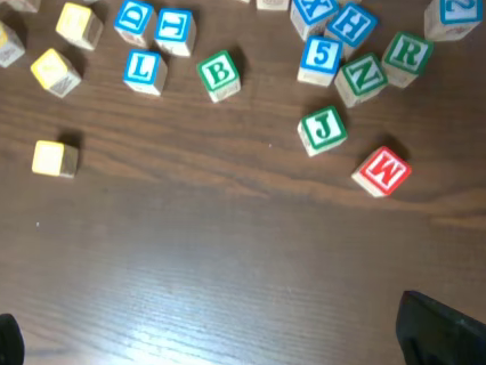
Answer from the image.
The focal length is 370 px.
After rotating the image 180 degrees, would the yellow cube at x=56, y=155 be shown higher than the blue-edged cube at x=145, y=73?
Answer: yes
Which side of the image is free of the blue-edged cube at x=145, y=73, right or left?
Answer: right
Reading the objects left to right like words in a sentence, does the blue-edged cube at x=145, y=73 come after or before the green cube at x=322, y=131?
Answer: before
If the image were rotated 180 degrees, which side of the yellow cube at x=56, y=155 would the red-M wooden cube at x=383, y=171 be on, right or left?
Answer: left
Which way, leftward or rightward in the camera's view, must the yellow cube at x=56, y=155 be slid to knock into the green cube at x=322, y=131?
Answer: rightward
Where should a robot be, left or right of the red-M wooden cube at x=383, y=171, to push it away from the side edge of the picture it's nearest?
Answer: right
